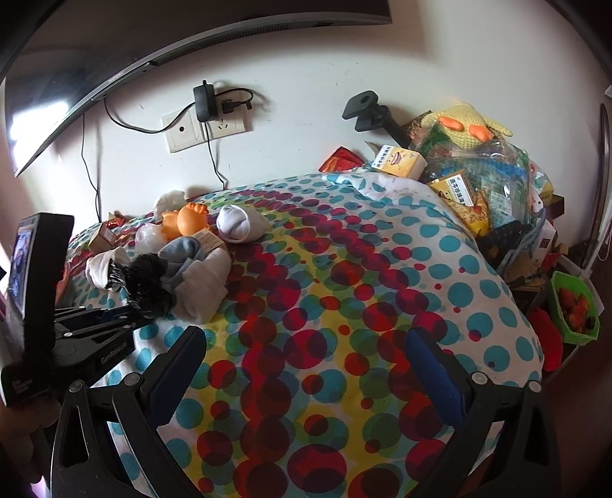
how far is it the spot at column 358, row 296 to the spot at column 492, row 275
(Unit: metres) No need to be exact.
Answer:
0.14 metres.
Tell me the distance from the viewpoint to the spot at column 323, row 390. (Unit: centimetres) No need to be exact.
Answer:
14 centimetres.
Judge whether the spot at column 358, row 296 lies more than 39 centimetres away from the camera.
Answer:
No.
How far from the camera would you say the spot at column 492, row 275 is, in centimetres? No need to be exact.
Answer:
18 centimetres.
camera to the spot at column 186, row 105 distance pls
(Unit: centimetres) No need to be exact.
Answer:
35 centimetres.
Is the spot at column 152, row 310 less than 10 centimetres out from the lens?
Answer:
No.
